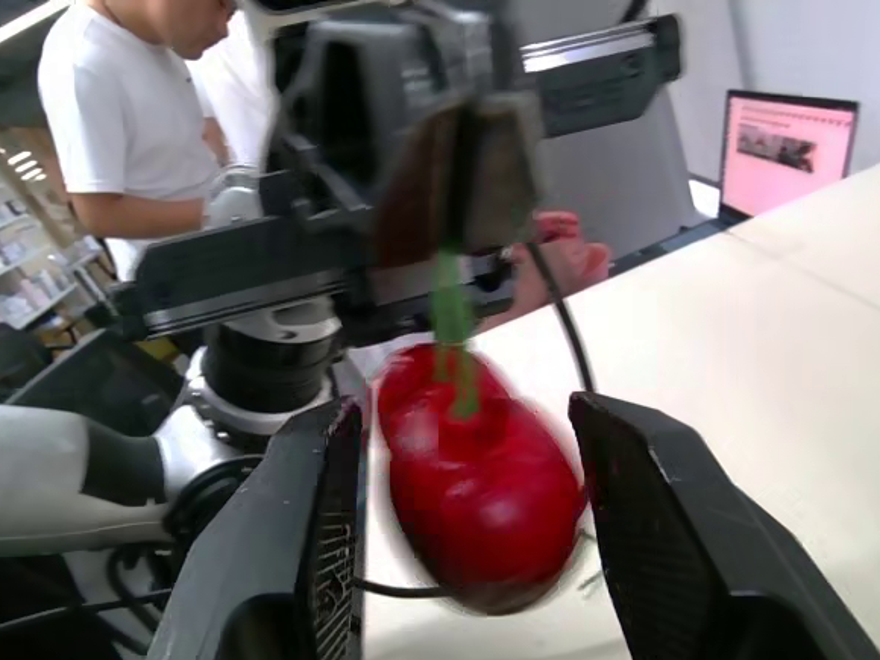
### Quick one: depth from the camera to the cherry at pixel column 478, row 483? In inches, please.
About 3 in.

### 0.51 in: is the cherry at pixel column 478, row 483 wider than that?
Yes.

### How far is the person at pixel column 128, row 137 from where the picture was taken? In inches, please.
About 37 in.

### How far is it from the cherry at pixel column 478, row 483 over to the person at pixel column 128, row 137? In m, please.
About 1.05 m.

